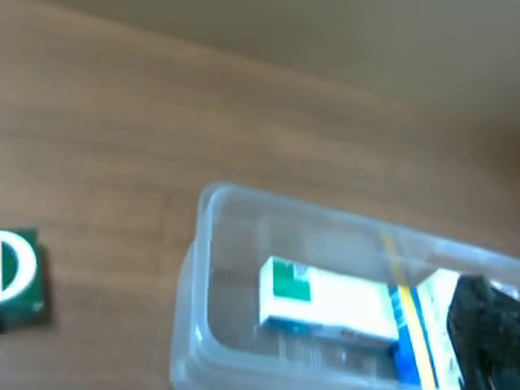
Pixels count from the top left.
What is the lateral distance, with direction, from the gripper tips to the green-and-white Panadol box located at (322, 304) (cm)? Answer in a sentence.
The arm's lateral step to align the jaws with the green-and-white Panadol box located at (322, 304) is 8.0 centimeters to the right.
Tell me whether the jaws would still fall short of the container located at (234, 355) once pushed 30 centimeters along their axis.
no
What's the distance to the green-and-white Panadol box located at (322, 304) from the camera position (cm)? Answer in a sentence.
The scene depth at the green-and-white Panadol box located at (322, 304) is 39.0 centimeters.
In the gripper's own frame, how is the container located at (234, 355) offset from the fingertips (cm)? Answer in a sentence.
The hand-frame displacement from the fingertips to the container located at (234, 355) is 0.6 centimeters to the right, 16.2 centimeters down and 11.5 centimeters forward.
